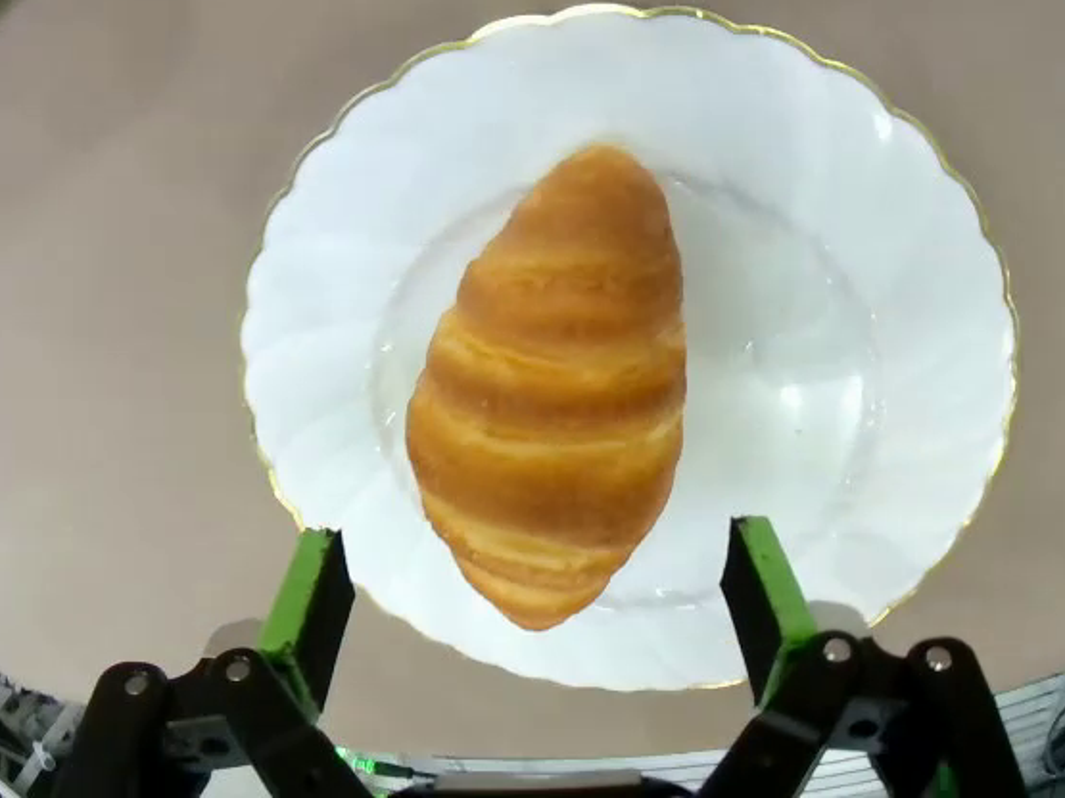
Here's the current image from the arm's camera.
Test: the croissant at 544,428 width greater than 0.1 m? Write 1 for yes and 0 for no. 0
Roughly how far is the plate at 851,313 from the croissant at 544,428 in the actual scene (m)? 0.081 m
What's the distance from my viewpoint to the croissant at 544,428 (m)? 0.148 m
